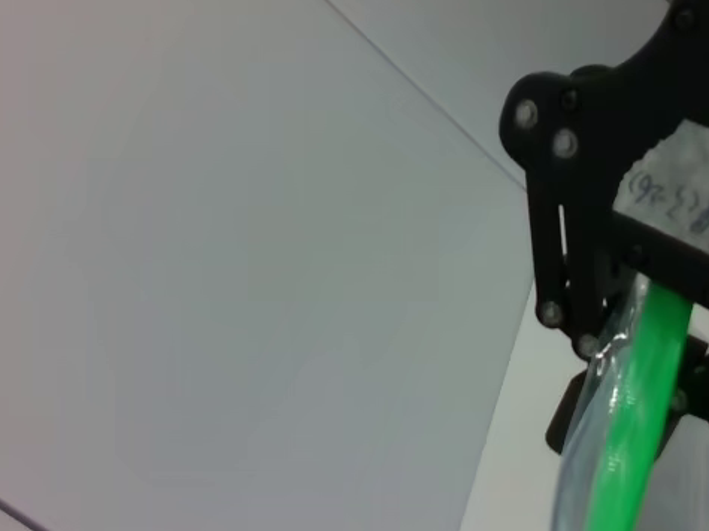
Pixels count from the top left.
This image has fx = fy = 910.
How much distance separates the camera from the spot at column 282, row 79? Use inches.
19.0 in
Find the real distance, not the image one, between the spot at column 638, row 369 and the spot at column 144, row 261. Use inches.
13.7 in
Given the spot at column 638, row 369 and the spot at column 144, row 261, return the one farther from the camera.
the spot at column 144, row 261
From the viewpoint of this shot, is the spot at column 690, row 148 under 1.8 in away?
no
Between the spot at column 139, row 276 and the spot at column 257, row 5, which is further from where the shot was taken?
the spot at column 257, row 5
